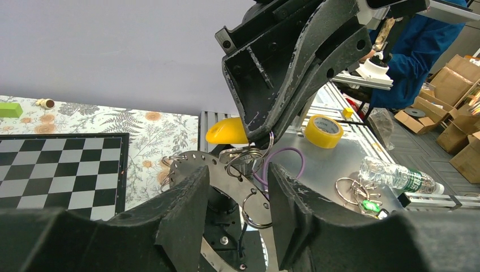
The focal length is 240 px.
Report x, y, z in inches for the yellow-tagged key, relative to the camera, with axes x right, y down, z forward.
(-0.4, -0.2, 6.1)
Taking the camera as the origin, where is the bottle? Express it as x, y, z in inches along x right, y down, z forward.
(15.9, 3.9, 24.7)
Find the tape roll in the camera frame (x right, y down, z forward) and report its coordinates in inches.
(9.5, -0.9, 28.6)
